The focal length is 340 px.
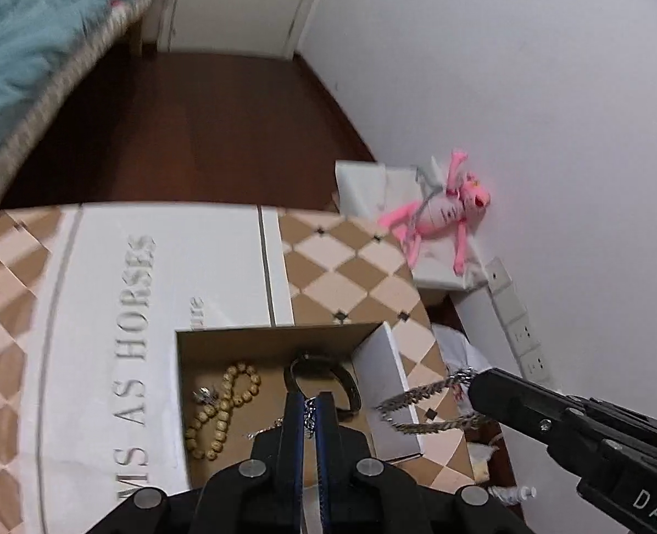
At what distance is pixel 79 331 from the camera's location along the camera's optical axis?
0.799ft

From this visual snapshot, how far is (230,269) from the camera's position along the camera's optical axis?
1.133ft

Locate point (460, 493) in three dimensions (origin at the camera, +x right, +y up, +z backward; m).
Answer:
(0.032, -0.051, -0.062)

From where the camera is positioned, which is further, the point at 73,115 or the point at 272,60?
the point at 272,60

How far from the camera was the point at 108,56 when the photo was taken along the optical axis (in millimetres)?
1475

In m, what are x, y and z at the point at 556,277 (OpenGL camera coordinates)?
(0.535, -0.004, -0.663)

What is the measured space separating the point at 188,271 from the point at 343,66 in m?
1.605

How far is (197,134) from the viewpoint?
1.199 m

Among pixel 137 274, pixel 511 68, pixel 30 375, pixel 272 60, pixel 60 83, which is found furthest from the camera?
pixel 272 60

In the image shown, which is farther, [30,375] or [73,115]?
[73,115]

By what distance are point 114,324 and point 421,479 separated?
332 millimetres

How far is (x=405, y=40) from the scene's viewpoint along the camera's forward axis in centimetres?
106.8

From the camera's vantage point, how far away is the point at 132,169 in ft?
3.209

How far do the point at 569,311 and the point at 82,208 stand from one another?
0.913 metres

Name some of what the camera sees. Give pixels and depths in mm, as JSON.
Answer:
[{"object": "open white cardboard box", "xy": [386, 363], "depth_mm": 275}]

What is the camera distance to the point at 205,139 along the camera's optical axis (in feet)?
3.912

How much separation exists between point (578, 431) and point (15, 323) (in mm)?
410

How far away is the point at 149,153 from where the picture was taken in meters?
1.049
